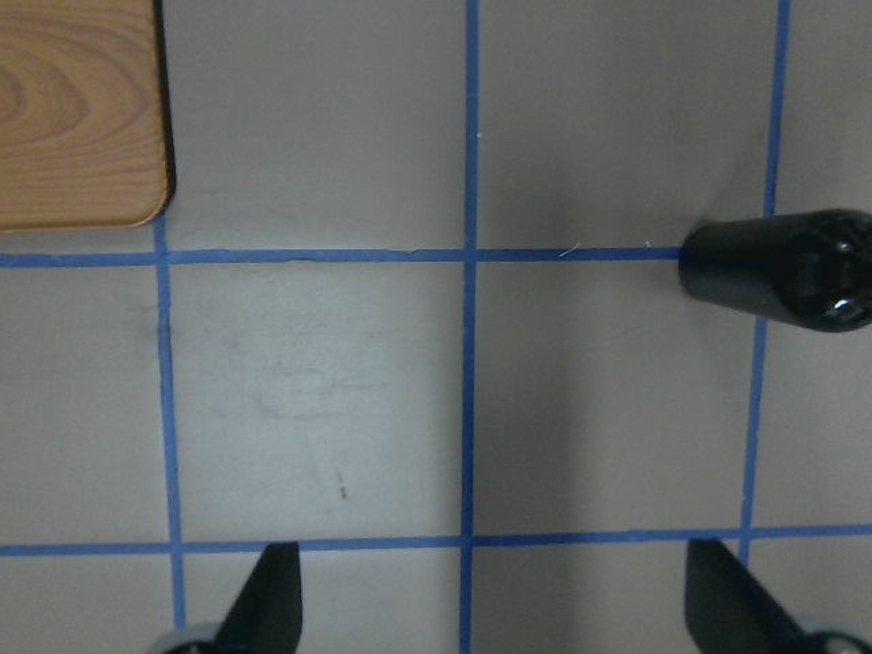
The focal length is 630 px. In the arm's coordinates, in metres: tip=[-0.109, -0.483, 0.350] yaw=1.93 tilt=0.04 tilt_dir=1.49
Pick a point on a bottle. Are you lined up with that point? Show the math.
Bottle: at (797, 269)
Where the gripper would land: (439, 346)
Offset right in the picture: about 0.199 m
Offset up in the picture: about 0.065 m
Picture right, in the arm's axes = (cos(yaw), sin(yaw)) = (cos(1.93), sin(1.93)) = (-0.352, 0.936)
Picture up, in the arm's axes = (-sin(yaw), cos(yaw)) = (-0.936, -0.352)
Move = offset right * picture right + offset up * picture up = 0.199 * (-0.352, 0.936) + 0.065 * (-0.936, -0.352) = (-0.131, 0.163) m
Target = tip + move = (-0.109, -0.483) + (-0.131, 0.163) = (-0.240, -0.320) m
Length of the move = sqrt((-0.131)^2 + 0.163^2) = 0.209 m
Lined up (within 0.02 m)? 0.209 >= 0.02, so no
